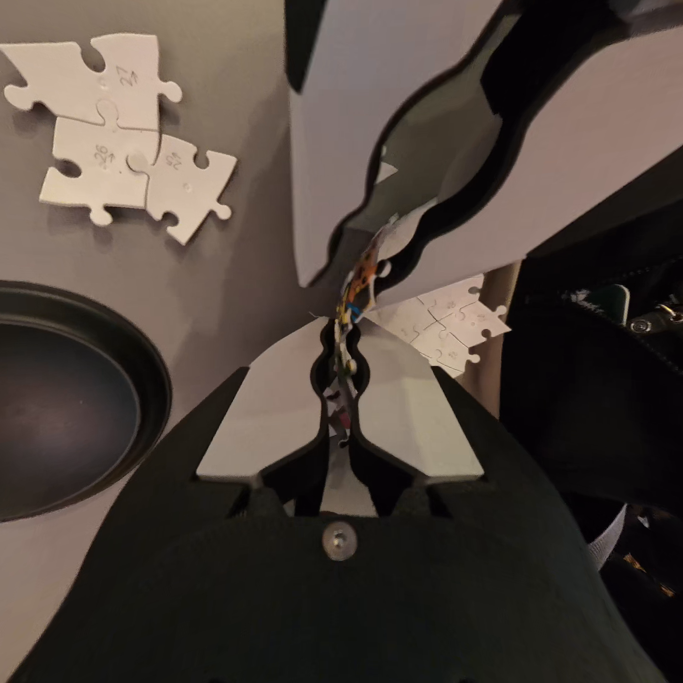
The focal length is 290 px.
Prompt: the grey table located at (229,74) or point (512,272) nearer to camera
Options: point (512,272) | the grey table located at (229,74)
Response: the grey table located at (229,74)

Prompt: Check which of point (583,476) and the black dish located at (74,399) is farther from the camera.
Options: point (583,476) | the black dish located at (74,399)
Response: point (583,476)

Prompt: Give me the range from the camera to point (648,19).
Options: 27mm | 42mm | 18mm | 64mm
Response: 42mm

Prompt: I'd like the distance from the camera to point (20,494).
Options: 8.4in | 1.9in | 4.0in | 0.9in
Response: 4.0in

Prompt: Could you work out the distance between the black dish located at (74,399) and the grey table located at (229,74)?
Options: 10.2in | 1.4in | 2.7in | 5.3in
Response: 5.3in

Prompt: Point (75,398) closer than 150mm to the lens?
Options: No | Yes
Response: Yes

